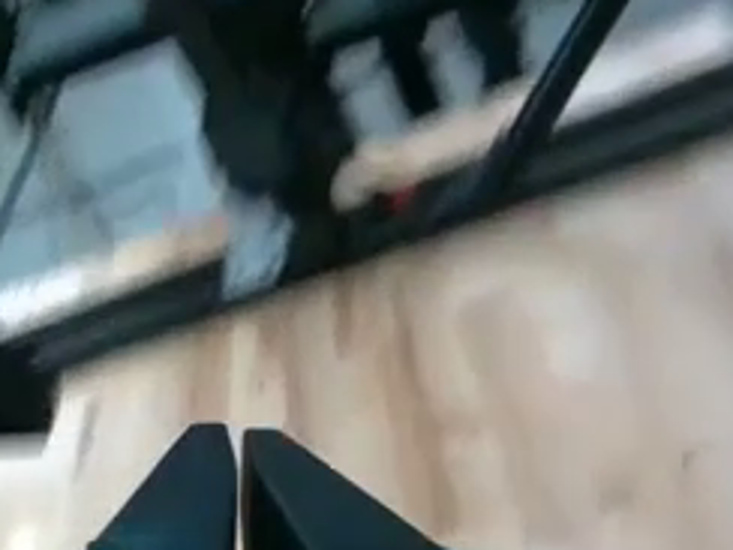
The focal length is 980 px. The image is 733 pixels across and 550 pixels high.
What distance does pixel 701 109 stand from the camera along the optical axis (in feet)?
2.532

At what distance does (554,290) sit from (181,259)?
34.4 cm

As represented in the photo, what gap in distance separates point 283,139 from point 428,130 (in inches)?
9.08

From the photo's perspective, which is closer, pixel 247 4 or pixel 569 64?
pixel 569 64

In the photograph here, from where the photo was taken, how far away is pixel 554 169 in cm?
77.4

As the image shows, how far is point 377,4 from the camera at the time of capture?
3.524ft

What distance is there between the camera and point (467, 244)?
767 millimetres

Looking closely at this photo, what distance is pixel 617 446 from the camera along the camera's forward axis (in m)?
0.578

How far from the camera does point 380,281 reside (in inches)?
30.29

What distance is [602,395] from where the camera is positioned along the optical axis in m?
0.610

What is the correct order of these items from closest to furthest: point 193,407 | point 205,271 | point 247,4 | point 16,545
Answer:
point 16,545
point 193,407
point 205,271
point 247,4

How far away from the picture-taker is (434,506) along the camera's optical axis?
23.00 inches

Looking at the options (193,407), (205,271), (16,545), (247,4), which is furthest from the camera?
(247,4)

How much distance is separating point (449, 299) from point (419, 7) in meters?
0.467

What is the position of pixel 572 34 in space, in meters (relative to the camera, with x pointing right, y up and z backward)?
(0.135, 0.164, -0.717)

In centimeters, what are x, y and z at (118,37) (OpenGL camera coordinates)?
(-28.0, 27.0, -107.8)

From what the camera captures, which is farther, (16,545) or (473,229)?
(473,229)

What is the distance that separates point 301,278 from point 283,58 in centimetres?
35.1

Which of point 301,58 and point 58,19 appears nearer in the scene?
point 301,58

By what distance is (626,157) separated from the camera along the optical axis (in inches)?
30.22

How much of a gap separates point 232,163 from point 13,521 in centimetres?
31.5

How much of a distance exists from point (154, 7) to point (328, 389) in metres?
0.287

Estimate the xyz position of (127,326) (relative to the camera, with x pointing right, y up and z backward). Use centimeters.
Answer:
(-20.6, -4.4, -82.2)
